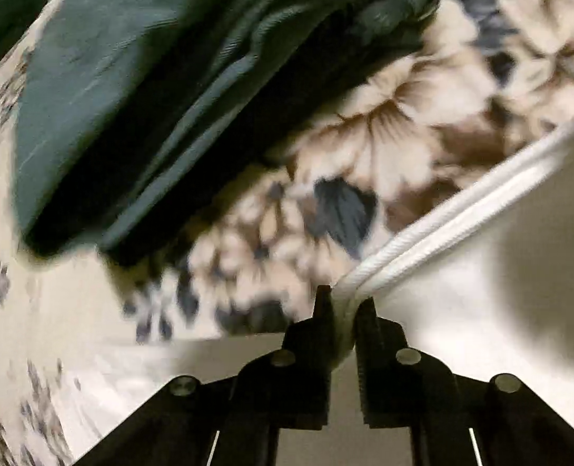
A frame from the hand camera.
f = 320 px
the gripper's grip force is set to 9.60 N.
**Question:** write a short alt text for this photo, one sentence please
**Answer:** a black gripper pinches the edge of a pale cloth lying over flower-patterned fabric.

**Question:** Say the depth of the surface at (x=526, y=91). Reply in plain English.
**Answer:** Looks like 20.3 centimeters.

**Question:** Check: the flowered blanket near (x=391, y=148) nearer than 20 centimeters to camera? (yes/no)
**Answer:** No.

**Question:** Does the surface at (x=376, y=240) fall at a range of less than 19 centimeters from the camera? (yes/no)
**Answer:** No.

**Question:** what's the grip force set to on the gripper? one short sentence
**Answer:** the grip force is set to 9.60 N.

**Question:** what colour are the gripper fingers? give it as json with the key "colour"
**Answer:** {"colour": "black"}

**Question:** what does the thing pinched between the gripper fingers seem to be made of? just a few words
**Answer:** soft woven fabric

